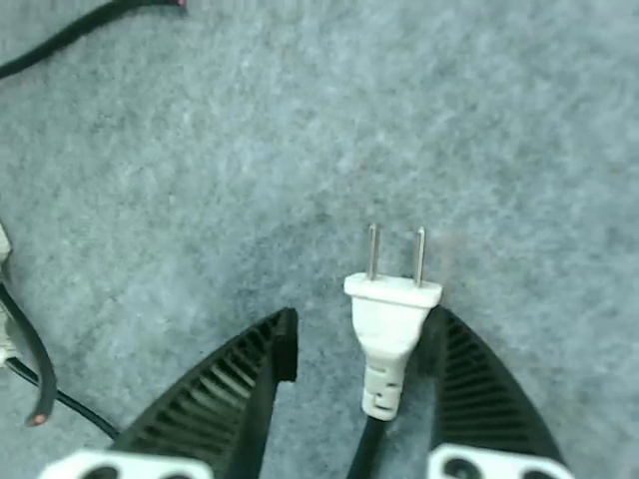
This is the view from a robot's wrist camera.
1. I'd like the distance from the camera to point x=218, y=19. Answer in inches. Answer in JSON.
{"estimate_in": 5.7}
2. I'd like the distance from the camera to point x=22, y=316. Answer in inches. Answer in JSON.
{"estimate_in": 7.8}
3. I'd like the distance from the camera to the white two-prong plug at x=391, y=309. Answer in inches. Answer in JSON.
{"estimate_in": 4.6}
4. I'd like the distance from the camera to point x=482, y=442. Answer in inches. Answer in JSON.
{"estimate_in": 3.2}
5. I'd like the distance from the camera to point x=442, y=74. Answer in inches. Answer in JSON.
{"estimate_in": 4.4}
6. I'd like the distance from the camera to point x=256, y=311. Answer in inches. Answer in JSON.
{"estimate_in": 5.6}
